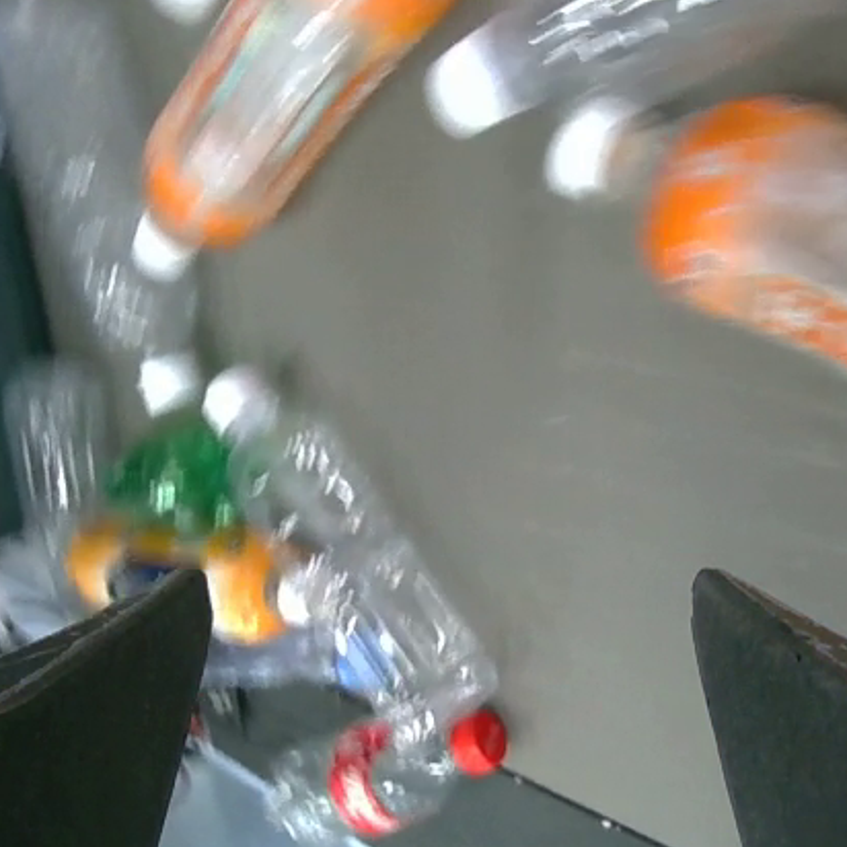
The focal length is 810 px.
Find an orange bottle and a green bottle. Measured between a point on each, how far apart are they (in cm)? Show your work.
Orange bottle: at (299, 50), depth ≈ 29.8 cm
Green bottle: at (171, 482), depth ≈ 44.0 cm
Offset across the image ≈ 19.0 cm
Depth offset = 44.0 - 29.8 = 14.2 cm
Total distance = √(offset across the image² + depth offset²) = √(19.0² + 14.2²) = 23.7 cm
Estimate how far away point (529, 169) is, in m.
0.322
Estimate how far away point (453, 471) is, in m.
0.396
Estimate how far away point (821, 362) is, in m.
0.281
